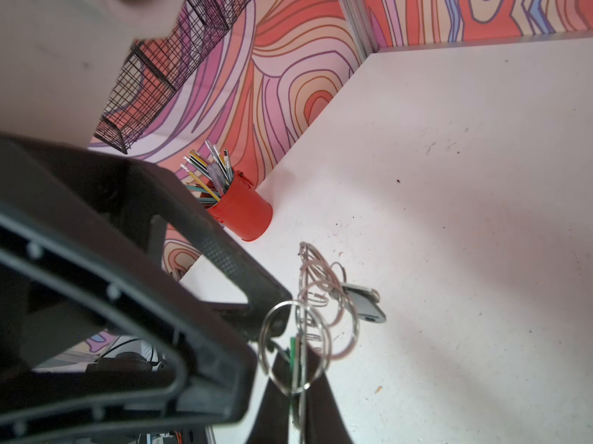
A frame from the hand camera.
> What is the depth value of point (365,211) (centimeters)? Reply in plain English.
Measured from the camera, point (365,211) is 39.3 cm away.
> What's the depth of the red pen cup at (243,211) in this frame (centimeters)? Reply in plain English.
The distance between the lens and the red pen cup at (243,211) is 46.3 cm.
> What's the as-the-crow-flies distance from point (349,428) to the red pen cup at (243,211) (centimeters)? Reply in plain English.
From point (349,428) to the red pen cup at (243,211) it is 33.6 cm.
